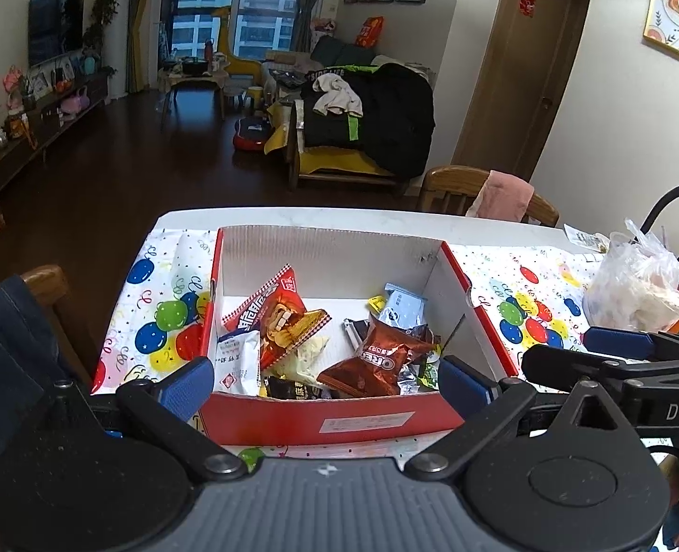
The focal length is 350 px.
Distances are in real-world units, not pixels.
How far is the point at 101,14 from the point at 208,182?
3.109m

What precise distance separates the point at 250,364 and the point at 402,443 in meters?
0.176

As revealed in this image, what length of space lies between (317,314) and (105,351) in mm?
257

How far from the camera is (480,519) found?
0.144 feet

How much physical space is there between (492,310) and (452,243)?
0.564 feet

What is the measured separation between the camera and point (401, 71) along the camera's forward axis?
1810 mm

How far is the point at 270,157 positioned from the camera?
2.479 m

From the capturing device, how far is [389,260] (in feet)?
1.478

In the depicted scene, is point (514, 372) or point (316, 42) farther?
point (316, 42)

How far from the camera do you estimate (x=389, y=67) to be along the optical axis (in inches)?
70.93

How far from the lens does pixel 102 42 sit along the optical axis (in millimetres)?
2800

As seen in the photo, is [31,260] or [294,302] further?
[31,260]

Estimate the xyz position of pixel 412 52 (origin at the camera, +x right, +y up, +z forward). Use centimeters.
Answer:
(53.9, 160.0, 213.0)

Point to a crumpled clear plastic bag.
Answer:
(637,286)

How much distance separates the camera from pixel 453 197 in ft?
3.234

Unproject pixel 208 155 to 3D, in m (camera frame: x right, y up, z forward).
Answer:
(-0.968, 0.902, 2.399)

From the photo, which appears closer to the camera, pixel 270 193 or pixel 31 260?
pixel 31 260

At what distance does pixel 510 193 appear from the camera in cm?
92.8
